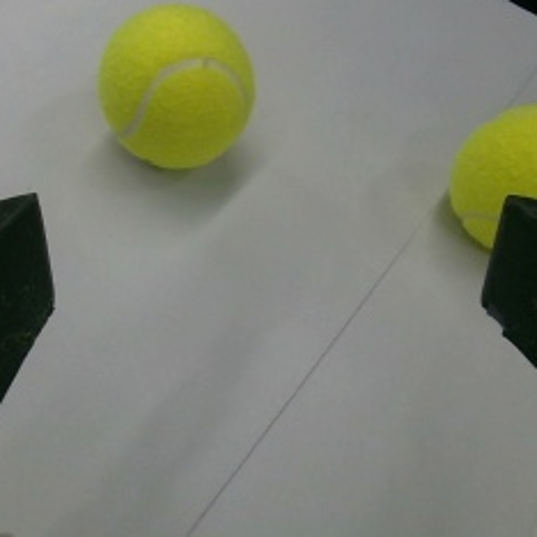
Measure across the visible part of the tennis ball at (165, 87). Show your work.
Physical size ≈ 6.1 cm
Edges: (99, 87), (253, 87)
Size in pixels = 253 − 99 = 154 px
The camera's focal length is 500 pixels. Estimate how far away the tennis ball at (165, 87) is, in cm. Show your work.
Depth = focal length × physical size / size in pixels = 500 × 6.1 / 154 = 19.8 cm
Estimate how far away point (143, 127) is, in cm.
19.3
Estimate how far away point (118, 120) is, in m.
0.198
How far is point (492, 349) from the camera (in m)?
0.210
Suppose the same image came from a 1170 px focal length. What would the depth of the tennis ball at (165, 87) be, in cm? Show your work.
Depth = focal length × physical size / size in pixels = 1170 × 6.1 / 154 = 46.3 cm
